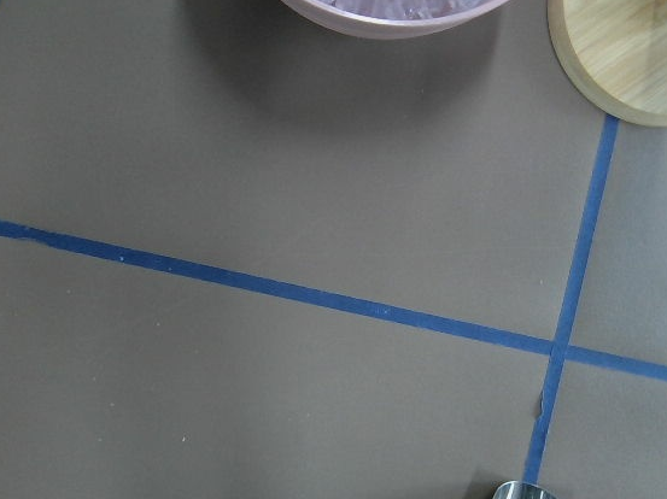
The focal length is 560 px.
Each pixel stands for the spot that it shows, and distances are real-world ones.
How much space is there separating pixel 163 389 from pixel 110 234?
10.3 cm

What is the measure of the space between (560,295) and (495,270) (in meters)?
0.047

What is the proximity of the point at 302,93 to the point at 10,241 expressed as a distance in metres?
0.203

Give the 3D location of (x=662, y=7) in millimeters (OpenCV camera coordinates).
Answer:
(210, -155, 360)

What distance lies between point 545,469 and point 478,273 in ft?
0.453

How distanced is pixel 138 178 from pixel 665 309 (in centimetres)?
35.6

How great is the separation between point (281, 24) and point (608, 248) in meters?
0.260

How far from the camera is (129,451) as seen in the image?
0.347 meters

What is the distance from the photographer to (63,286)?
34.2 centimetres

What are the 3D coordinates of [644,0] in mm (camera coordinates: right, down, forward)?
(201, -161, 363)

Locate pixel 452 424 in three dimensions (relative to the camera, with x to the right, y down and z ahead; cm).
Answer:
(7.8, 11.4, 36.6)

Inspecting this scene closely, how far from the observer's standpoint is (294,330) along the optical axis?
0.356 metres

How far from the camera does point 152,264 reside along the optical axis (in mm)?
347

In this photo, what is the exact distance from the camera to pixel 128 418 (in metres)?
0.346

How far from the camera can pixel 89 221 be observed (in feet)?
1.125

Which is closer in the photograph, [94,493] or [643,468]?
[94,493]

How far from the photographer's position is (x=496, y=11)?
36.7 cm

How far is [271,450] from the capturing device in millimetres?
355

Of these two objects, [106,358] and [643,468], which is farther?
[643,468]

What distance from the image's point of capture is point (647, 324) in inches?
14.91
